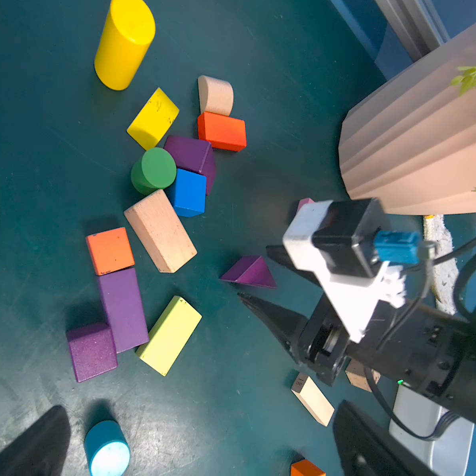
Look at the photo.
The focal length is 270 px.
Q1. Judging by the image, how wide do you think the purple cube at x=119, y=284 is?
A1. 1.1 in

